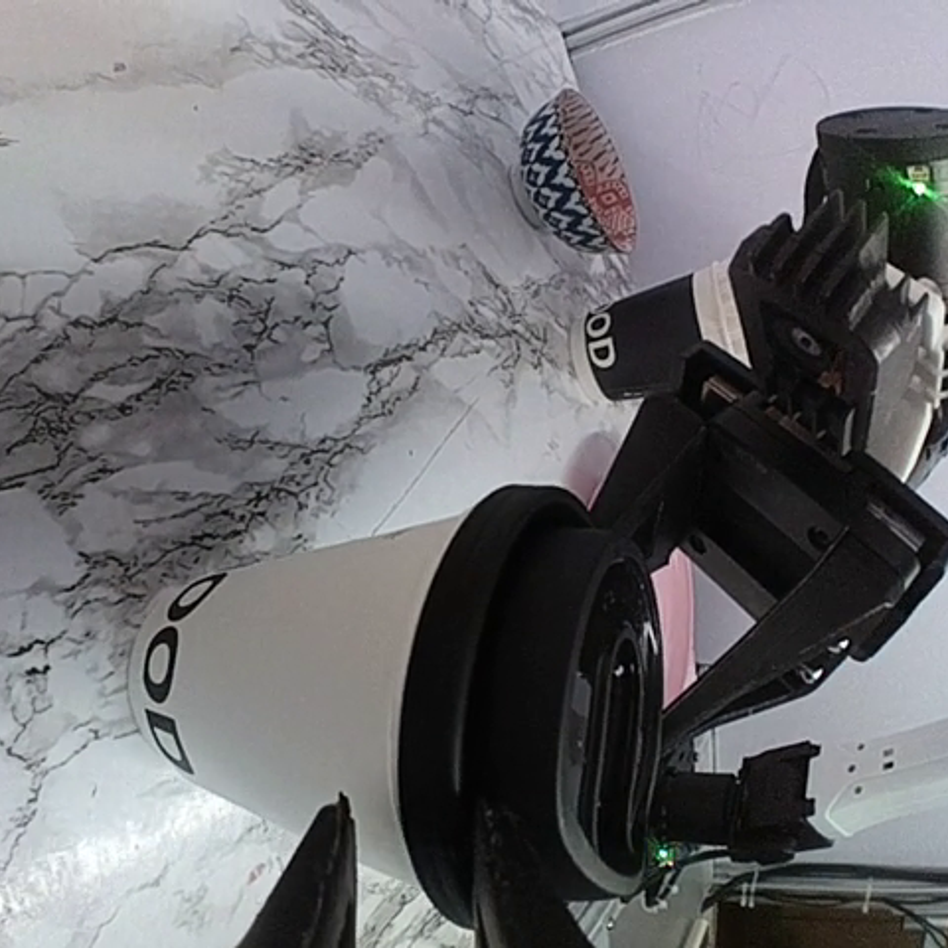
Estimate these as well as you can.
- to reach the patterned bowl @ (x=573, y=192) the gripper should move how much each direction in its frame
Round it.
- Relative to the gripper's fingertips, the patterned bowl @ (x=573, y=192) is positioned 9cm to the right, 10cm up and 33cm forward.
